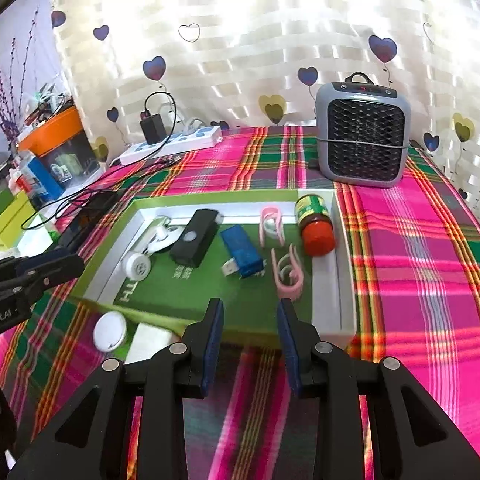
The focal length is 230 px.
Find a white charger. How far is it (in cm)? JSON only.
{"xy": [150, 342], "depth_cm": 14.6}
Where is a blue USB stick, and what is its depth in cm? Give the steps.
Position in the image: (242, 251)
Edges: (230, 257), (254, 246)
Size in pixels = √((254 − 230)² + (257 − 246)²) = 26 px
Physical size ≈ 2.3 cm
Distance from the camera = focal length × physical size ÷ size in pixels = 230 × 2.3 ÷ 26 = 20.3 cm
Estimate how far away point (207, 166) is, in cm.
36.3
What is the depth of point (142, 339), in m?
0.148
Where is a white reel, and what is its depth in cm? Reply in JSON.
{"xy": [137, 264], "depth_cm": 19.8}
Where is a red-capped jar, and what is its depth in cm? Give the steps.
Position in the image: (314, 220)
Edges: (298, 229), (331, 221)
Size in pixels = √((331 − 298)² + (229 − 221)²) = 34 px
Physical size ≈ 3.0 cm
Distance from the camera = focal length × physical size ÷ size in pixels = 230 × 3.0 ÷ 34 = 20.3 cm
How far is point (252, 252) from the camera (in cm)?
19.4
